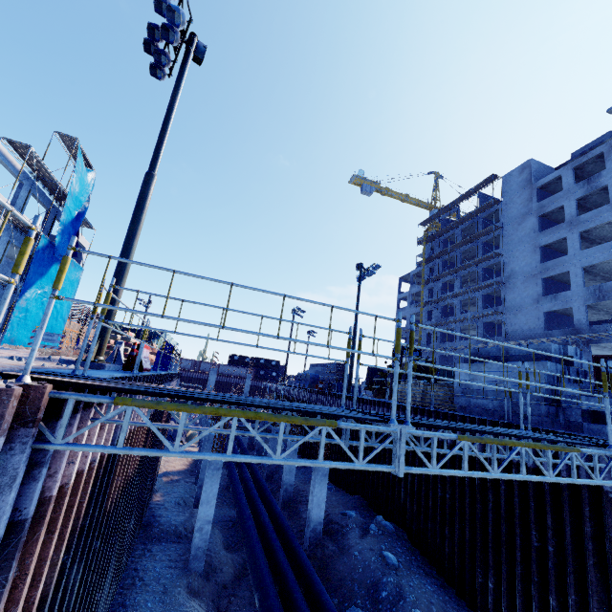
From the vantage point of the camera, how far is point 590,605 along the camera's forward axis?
783cm

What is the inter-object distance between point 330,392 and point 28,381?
2450cm

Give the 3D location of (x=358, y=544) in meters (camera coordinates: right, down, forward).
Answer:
(2.25, 10.29, 13.20)

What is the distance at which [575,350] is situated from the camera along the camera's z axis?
11367 millimetres

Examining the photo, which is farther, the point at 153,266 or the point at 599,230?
the point at 599,230

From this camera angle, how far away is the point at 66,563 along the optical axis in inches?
171

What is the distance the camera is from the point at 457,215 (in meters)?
50.6

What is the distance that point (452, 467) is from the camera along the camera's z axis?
12.7m

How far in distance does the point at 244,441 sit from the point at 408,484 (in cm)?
2419

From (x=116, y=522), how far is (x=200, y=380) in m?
59.7

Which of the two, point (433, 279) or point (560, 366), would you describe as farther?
point (433, 279)

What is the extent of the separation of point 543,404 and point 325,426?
10.8m

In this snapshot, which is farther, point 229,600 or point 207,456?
point 229,600

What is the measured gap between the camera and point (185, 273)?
3312mm

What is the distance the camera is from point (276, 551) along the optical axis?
39.0ft

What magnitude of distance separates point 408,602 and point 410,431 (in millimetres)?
11111

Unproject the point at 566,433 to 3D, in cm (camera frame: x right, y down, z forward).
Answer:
(774, 379, 909)

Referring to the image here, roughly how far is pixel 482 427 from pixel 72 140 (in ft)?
104

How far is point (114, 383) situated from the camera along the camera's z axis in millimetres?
3326

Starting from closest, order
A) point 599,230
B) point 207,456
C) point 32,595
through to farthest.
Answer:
point 207,456, point 32,595, point 599,230

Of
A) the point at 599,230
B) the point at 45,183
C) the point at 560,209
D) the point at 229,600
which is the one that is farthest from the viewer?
the point at 560,209

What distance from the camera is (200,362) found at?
220 feet

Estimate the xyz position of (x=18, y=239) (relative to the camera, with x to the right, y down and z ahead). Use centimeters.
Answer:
(-2048, -474, 2181)
